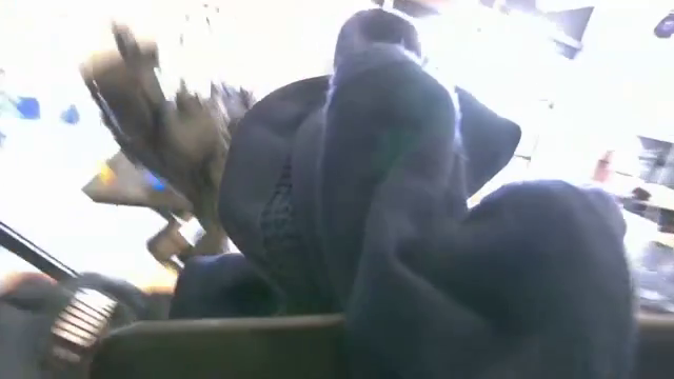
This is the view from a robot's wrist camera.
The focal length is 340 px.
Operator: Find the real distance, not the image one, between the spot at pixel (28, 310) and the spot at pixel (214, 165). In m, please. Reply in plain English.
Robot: The spot at pixel (214, 165) lies at a distance from the spot at pixel (28, 310) of about 0.360 metres.
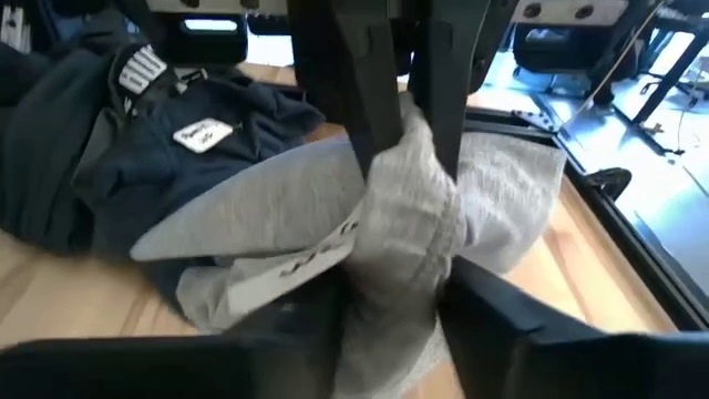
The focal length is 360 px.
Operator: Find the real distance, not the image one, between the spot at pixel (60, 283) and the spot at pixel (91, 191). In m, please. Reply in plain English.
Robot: The spot at pixel (91, 191) lies at a distance from the spot at pixel (60, 283) of about 0.082 metres.
